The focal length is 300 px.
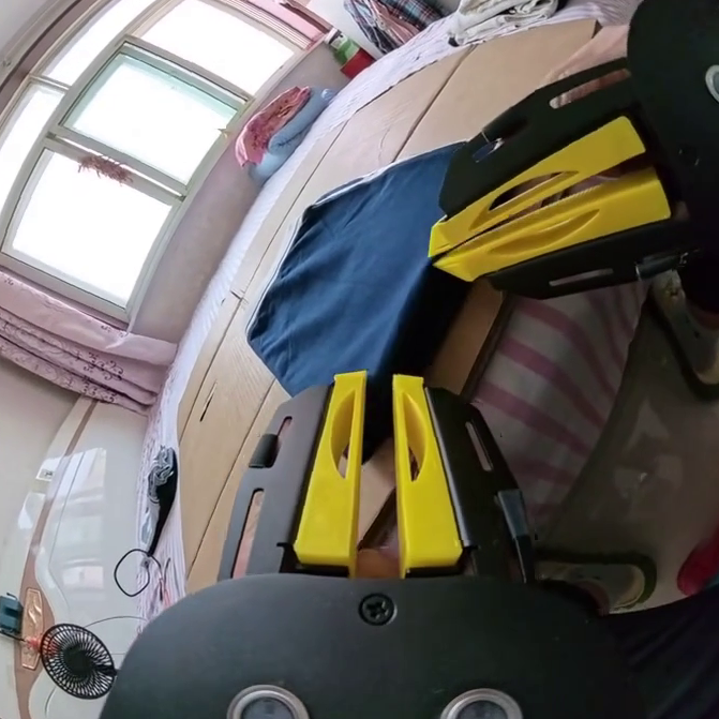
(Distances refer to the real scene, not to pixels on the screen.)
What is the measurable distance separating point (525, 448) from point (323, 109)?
7.311ft

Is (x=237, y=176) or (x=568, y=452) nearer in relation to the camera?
(x=568, y=452)

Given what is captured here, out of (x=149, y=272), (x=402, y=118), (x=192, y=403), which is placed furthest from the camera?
(x=149, y=272)

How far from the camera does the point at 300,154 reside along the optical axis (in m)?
1.33

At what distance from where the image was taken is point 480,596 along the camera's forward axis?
0.144ft

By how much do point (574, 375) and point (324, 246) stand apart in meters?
0.34

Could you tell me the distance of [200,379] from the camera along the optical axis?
35.60 inches

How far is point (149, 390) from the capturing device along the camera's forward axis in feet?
6.42

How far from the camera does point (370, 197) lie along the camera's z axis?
0.35m

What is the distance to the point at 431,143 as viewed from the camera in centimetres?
35.4

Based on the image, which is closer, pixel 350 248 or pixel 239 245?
pixel 350 248

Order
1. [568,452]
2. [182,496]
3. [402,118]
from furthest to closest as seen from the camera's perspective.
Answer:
[182,496] > [402,118] > [568,452]

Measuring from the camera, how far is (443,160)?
0.25 metres

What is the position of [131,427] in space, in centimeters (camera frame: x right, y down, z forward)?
(-159.9, 44.8, 172.6)

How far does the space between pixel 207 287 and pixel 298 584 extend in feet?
7.70

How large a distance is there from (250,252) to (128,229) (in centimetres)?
189.0

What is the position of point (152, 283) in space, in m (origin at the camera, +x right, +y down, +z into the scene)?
(-1.564, -0.591, 1.947)

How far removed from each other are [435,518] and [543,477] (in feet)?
0.82

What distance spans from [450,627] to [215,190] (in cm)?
261.2

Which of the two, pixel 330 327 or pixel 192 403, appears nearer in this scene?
pixel 330 327

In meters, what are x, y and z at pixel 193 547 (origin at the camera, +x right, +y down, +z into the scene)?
(-0.334, 0.366, 0.475)

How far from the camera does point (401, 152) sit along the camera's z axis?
0.41 m

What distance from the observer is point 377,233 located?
316 millimetres
